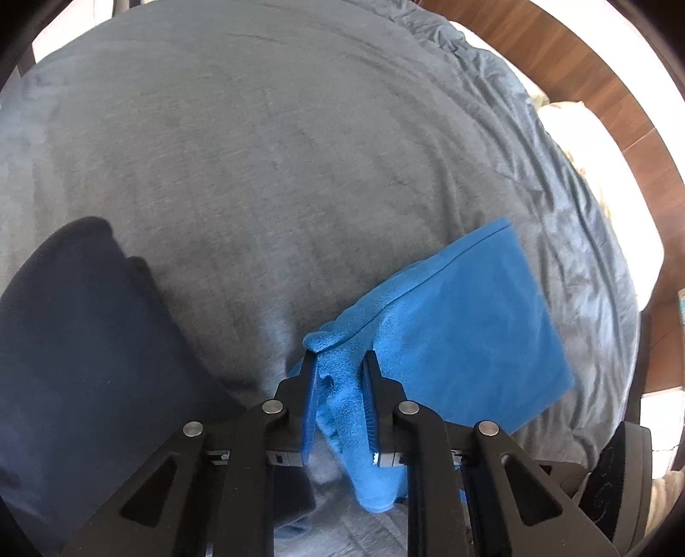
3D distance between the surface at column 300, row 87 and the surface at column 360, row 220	197mm.
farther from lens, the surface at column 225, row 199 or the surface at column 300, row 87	The surface at column 300, row 87.
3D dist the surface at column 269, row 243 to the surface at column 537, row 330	275mm.
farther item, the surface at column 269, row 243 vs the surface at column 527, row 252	The surface at column 527, row 252.
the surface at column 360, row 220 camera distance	212mm.
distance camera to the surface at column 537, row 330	223mm.
